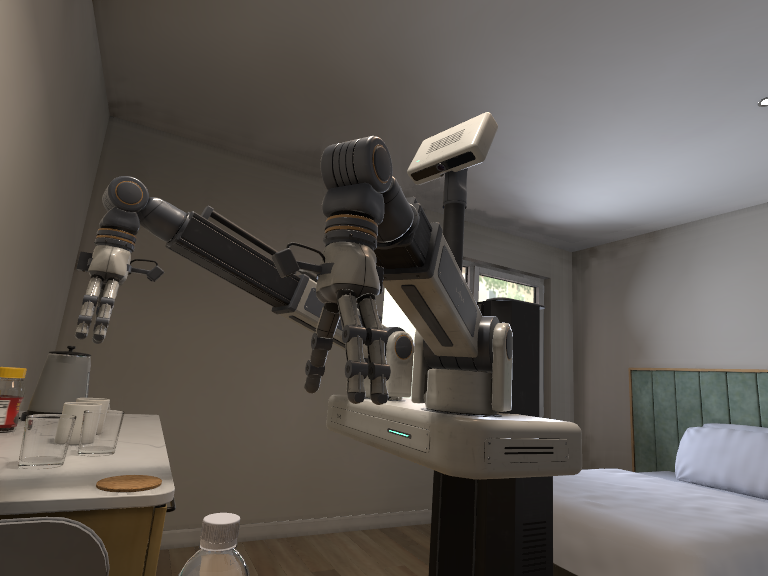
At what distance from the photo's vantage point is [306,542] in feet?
9.341

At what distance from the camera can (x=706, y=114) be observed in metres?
2.321

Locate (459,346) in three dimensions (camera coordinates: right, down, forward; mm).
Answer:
(131, 102, 753)

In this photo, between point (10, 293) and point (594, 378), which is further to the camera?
point (594, 378)

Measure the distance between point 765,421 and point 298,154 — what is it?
3765mm

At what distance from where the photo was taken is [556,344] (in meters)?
4.421

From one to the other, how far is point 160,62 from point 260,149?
881 mm

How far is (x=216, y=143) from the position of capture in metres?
3.027

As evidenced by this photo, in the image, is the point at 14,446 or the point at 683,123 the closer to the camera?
the point at 14,446

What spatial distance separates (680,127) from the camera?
2448mm

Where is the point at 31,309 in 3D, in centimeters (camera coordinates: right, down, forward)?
(-150.7, 9.2, 185.5)

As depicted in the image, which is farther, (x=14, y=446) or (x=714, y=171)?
(x=714, y=171)

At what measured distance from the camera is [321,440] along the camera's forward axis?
3.127 m

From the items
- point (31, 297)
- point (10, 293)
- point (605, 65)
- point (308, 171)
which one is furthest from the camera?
point (308, 171)

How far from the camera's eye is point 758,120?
7.665 feet

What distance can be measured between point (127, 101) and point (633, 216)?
3.859 m

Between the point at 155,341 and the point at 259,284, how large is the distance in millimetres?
2200

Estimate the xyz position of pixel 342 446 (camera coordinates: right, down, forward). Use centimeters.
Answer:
(-30.6, 116.8, 319.5)

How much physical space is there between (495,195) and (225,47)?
2212 mm

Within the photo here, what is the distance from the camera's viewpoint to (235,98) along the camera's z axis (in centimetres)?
250.4

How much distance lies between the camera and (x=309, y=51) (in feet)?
6.868

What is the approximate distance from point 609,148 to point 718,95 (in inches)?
23.91

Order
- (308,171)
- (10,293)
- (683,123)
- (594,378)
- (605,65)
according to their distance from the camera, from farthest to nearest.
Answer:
(594,378) > (308,171) > (683,123) > (605,65) > (10,293)
